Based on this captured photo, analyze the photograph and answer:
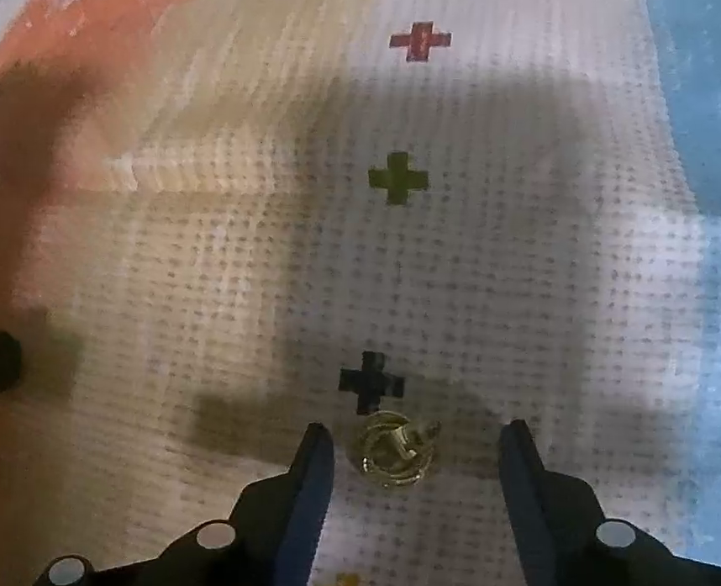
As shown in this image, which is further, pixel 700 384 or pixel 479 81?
pixel 479 81

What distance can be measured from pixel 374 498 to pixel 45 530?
0.108 metres

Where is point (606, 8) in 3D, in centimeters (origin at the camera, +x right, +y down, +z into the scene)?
(8.8, -10.9, 15.7)

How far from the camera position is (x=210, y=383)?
0.136 meters

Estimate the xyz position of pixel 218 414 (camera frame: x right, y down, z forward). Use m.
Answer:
(-0.038, 0.032, 0.133)

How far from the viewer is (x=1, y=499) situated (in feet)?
0.437

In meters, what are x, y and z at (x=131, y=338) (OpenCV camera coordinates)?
(-0.069, 0.013, 0.143)

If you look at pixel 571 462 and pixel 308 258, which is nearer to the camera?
pixel 571 462

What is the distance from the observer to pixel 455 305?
130mm

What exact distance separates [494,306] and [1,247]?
17.8cm

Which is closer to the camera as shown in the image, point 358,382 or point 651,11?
point 358,382

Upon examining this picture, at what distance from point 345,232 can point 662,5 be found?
0.155 m

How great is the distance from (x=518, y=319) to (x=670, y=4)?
0.492 feet

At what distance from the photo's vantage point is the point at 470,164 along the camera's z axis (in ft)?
0.461

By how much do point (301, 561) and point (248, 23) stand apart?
180 mm

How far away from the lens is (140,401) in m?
0.137

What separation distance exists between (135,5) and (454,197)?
17.7cm

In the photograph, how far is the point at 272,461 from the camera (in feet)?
0.414

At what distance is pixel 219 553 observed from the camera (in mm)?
73

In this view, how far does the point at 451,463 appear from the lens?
0.119 meters

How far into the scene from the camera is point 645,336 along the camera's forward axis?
0.118m
